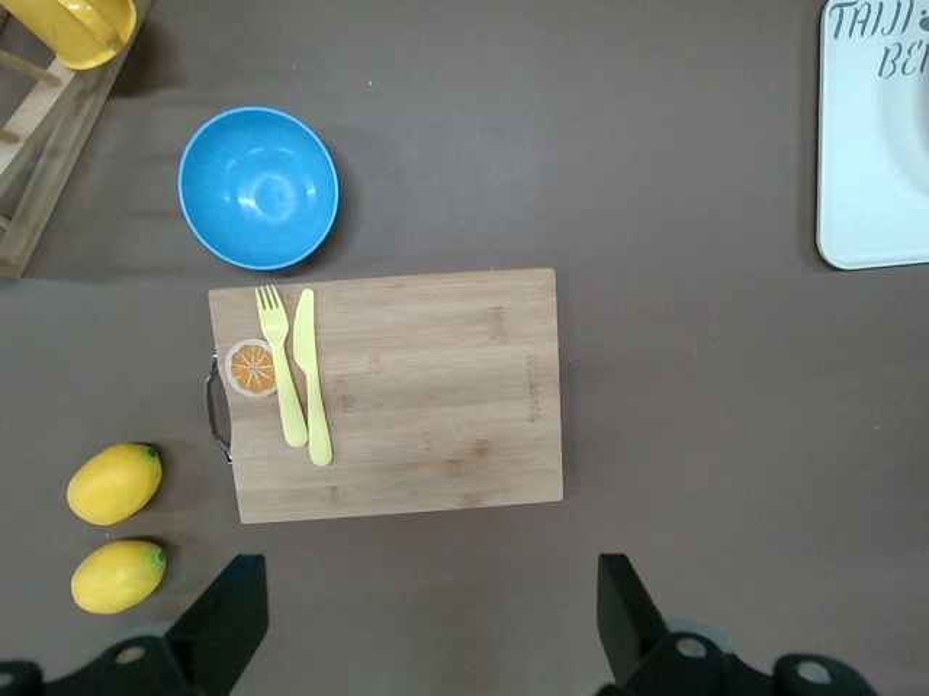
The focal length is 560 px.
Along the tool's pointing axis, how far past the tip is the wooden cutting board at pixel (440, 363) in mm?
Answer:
383
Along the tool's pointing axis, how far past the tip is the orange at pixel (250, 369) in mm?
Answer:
374
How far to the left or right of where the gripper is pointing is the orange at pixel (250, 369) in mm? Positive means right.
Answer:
-199
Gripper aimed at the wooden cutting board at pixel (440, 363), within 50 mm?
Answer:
Yes
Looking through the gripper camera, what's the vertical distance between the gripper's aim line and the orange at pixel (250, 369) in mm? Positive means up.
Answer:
+15
